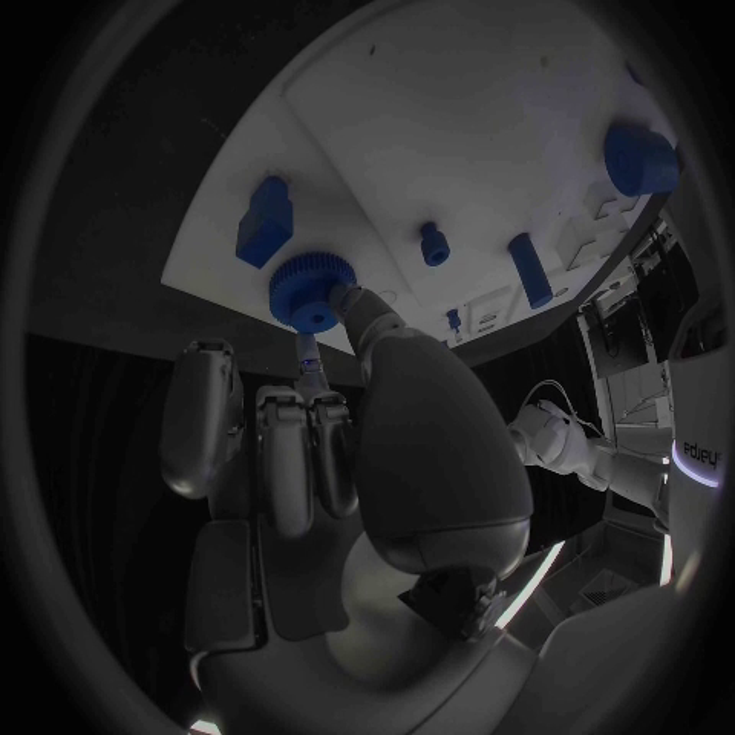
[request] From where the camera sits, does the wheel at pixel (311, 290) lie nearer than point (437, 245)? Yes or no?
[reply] No.
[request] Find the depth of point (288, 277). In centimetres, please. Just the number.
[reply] 10.8
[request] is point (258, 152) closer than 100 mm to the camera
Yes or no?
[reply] Yes.
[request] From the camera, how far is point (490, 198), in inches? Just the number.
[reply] 3.0
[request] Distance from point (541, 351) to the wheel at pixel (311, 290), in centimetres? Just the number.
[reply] 165.2
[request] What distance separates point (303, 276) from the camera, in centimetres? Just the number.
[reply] 11.0
